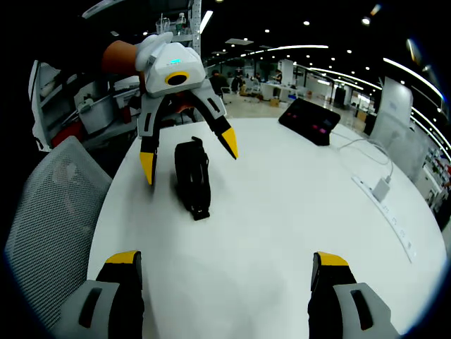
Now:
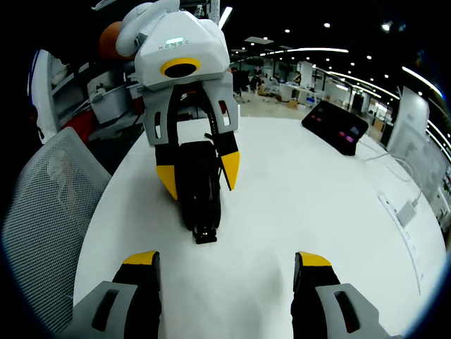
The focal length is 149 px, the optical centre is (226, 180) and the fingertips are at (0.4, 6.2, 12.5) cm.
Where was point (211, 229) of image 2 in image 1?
[205, 207]
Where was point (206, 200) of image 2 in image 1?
[199, 184]
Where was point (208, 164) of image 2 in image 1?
[198, 157]
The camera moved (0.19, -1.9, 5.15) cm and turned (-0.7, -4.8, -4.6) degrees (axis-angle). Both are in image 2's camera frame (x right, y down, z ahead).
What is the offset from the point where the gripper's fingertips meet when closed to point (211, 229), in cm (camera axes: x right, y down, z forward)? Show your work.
Same point in image 1: (205, 207)
Lens distortion: small
With the camera's turn undone = (205, 207) rotated by (0.7, 4.8, 4.6) degrees = (216, 204)
Parallax in y = 204 - 229 = -25 px
Pixels from centre = 204 - 180 = 24 px
Depth = (focal length * move down - pixels from centre * move ahead) / parallax = (149 * (-1.9) - 24 * 5.15) / (-25) = (-283.1 - 123.6) / (-25) = -406.7 / (-25) = 16.3 cm
Right of the camera ≈ -1.7 cm
Down from the camera ≈ 5.5 cm
From the fingertips = (right, down, depth) - fingertips = (-1.7, 5.5, 16.3) - (0.4, 6.2, 12.5) = (-2.1, -0.7, 3.8) cm
Between the fingers? no
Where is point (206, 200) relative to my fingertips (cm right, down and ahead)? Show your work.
Same point in image 1: (199, 184)
Lens distortion: small
With the camera's turn undone = (199, 184) rotated by (0.7, 4.8, 4.6) degrees = (212, 180)
Parallax in y = 180 - 200 = -20 px
Pixels from centre = 180 - 180 = 0 px
Depth = (focal length * move down - pixels from centre * move ahead) / parallax = (149 * (-1.9) - 0 * 5.15) / (-20) = (-283.1 - 0) / (-20) = -283.1 / (-20) = 14.2 cm
Right of the camera = (x - centre x) * depth / focal length = (206 - 226) * 14.2 / 149 = -1.9 cm
Down from the camera = (y - centre y) * depth / focal length = (200 - 180) * 14.2 / 149 = 1.9 cm
From the fingertips = (right, down, depth) - fingertips = (-1.9, 1.9, 14.2) - (0.4, 6.2, 12.5) = (-2.3, -4.3, 1.7) cm
Between the fingers? no
